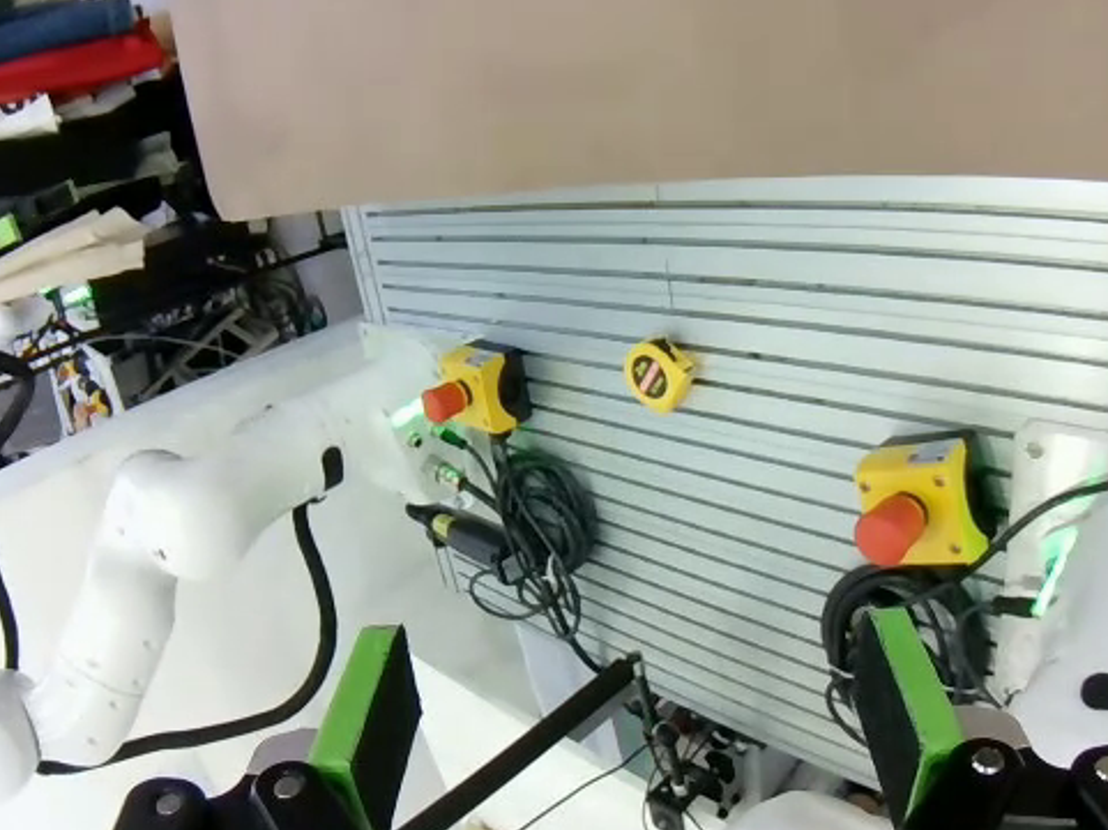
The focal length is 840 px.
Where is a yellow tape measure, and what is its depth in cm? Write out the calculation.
Location: (659, 370)
Endpoints: (659, 340), (659, 411)
Apparent size = 411 - 340 = 71 px
Physical size ≈ 6.3 cm
Distance from the camera = focal length · physical size / apparent size = 840 · 6.3 / 71 = 74.5 cm
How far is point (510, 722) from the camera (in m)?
1.109
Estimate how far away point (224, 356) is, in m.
3.391
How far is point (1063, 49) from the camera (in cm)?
29.4
